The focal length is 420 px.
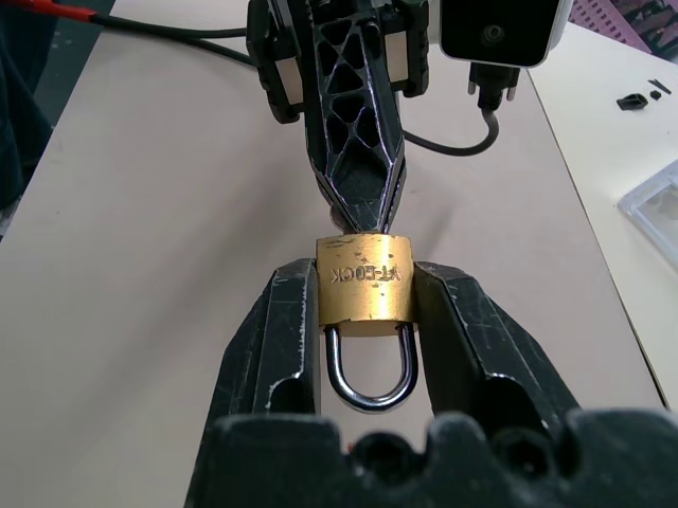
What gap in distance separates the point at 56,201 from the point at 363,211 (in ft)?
0.602

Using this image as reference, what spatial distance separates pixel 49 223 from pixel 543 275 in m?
0.306

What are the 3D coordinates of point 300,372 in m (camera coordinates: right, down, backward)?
(-0.005, 0.018, -0.063)

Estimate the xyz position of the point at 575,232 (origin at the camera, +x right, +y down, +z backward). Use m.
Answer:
(0.199, -0.018, -0.339)

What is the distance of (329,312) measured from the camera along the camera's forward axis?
0.094m

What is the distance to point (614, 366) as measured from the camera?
0.894 feet

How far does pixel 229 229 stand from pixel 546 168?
291 mm

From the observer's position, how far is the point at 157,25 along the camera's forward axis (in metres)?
0.291

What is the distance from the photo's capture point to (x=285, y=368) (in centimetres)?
6.3

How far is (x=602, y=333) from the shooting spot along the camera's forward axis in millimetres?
285

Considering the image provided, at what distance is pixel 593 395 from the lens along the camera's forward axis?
254 mm

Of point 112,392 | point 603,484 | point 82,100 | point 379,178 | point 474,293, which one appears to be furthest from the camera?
point 82,100

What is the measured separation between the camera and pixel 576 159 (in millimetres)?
386

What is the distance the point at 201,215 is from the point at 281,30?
0.123m

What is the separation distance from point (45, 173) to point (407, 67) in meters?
0.196

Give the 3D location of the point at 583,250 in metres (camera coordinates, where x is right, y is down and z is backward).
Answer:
(0.199, -0.003, -0.328)

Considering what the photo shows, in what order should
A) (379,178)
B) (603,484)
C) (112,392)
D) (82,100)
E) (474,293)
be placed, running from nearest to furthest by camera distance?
(603,484) < (474,293) < (379,178) < (112,392) < (82,100)

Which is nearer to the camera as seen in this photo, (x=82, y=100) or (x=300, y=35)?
(x=300, y=35)

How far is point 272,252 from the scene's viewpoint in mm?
239

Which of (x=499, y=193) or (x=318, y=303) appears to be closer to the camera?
(x=318, y=303)

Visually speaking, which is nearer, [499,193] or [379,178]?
[379,178]

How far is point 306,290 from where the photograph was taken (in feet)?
0.274
